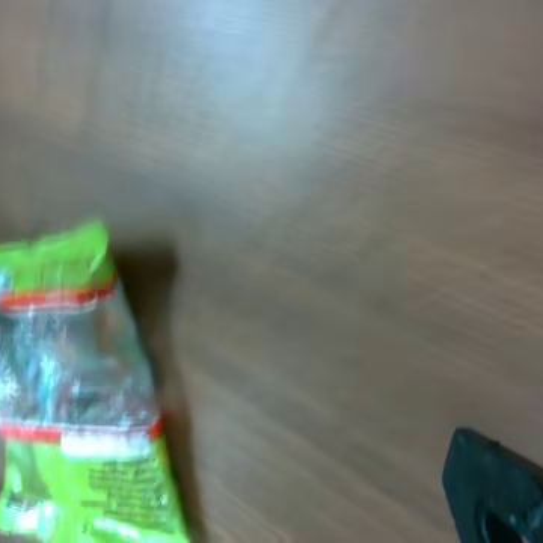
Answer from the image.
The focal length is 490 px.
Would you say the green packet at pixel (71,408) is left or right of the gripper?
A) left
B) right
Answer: A
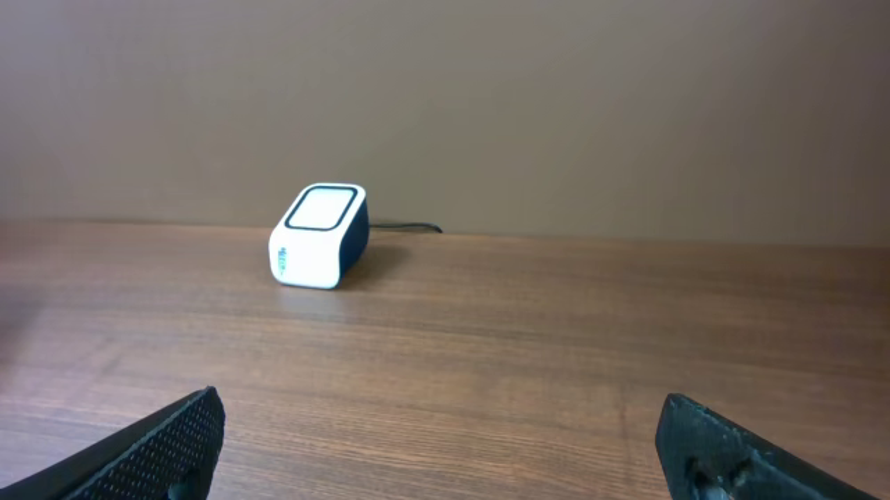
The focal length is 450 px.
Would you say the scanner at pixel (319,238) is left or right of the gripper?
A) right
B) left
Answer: B
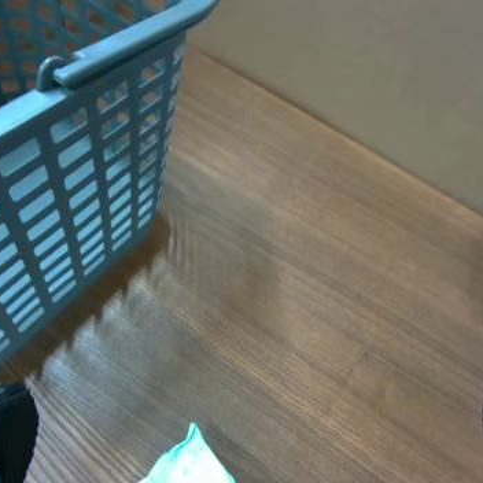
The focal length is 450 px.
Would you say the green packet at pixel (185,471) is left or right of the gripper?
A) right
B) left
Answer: B
